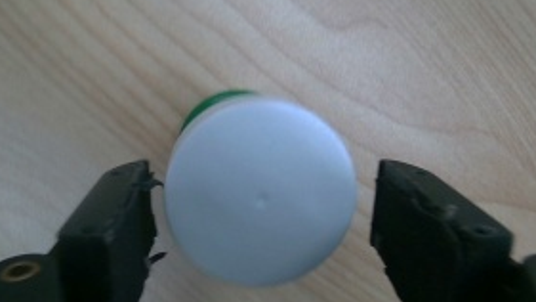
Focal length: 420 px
### Would the white cap at pixel (260, 194) go between two walls 0.96 inches apart? Reply YES or NO.
NO.

